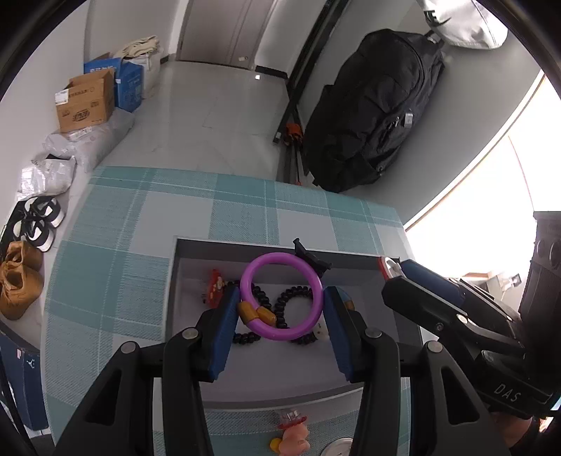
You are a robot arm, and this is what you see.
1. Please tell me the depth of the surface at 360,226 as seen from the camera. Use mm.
274 mm.
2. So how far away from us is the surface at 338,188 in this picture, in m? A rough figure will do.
0.51 m.
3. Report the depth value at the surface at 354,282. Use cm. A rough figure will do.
21 cm.
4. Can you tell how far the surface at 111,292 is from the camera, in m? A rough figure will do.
0.13 m.
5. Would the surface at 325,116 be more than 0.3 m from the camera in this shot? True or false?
True.
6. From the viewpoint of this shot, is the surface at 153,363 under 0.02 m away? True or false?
False.
